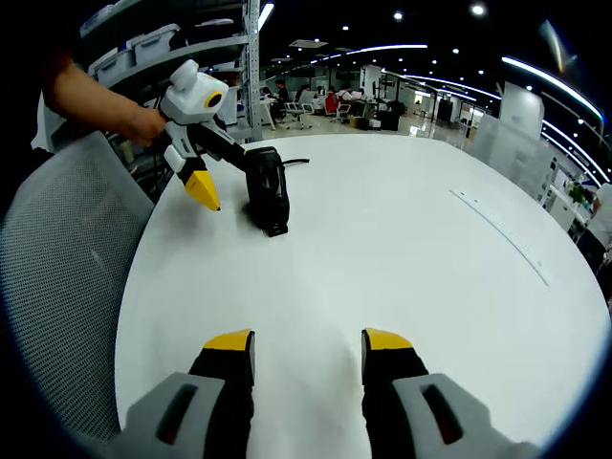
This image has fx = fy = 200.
The range from the camera to the tape measure at (266, 186) is 22cm.
The photo places the point at (255, 266) at a depth of 20cm.
From the camera's viewpoint, the farther of the point at (300, 252) and the point at (296, 145) is the point at (296, 145).
The 3D distance between the tape measure at (266, 186) and the point at (300, 252) comes to 8cm.
